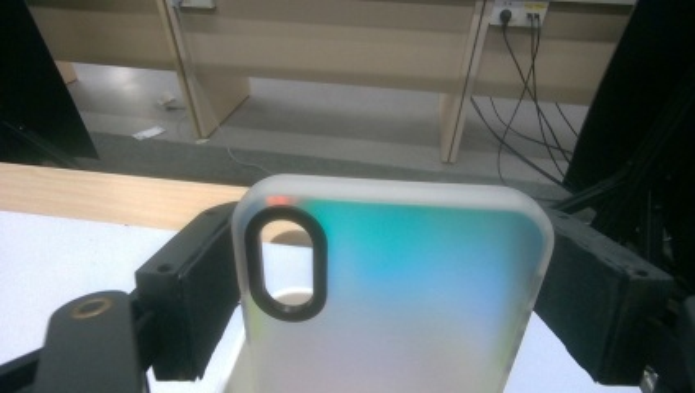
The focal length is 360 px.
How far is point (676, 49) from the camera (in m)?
0.85
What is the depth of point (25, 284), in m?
0.28
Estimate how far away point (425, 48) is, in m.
1.39
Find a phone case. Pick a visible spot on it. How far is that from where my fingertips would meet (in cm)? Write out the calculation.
Where the fingertips would meet: pixel (375, 217), depth ~ 11.2 cm
Phone case: pixel (433, 249), depth ~ 7.6 cm
Forward = object depth - fingertip depth = 7.6 - 11.2 = -3.6 cm
Right of the fingertips ~ 0.9 cm
Down from the fingertips ~ 0.5 cm
Straight-line distance = sqrt(forward**2 + right**2 + down**2) = sqrt((-3.6)**2 + 0.9**2 + 0.5**2) = 3.7 cm
